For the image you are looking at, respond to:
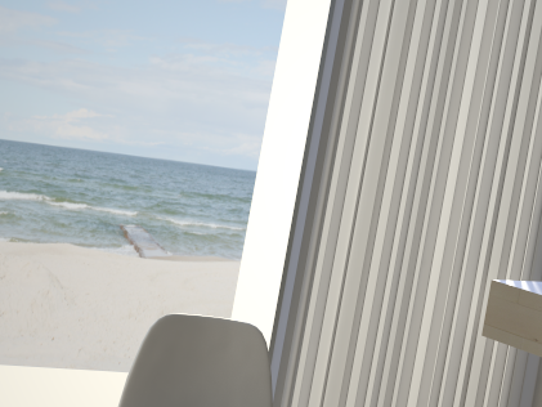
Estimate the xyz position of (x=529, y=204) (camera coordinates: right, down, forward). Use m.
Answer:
(0.84, 0.00, 3.64)

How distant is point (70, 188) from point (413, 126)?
1045cm

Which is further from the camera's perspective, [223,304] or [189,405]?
[223,304]

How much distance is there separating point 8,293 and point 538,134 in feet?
34.4

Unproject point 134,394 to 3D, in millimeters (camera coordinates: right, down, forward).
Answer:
(-307, 435, 2718)

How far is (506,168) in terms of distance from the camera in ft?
11.7

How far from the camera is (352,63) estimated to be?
124 inches

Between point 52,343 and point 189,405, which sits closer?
point 189,405

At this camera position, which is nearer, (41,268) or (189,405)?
(189,405)

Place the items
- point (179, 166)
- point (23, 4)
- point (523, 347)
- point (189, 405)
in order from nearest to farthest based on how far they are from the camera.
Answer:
point (189, 405) → point (523, 347) → point (23, 4) → point (179, 166)

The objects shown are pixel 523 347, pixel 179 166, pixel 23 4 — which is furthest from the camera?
pixel 179 166

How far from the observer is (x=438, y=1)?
3.28 meters

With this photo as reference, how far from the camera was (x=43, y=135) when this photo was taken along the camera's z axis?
13.2 meters

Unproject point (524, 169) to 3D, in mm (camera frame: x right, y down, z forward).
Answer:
(809, -106, 3584)

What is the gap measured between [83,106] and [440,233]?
33.6ft

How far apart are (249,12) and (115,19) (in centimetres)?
158

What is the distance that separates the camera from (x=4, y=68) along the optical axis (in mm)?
12912

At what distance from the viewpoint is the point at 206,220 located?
547 inches

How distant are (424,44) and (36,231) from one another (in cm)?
1055

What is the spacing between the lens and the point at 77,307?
13.6 metres

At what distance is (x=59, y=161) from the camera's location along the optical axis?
13.3 metres

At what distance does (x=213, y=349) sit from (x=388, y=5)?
1.07m

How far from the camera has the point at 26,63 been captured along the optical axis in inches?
511
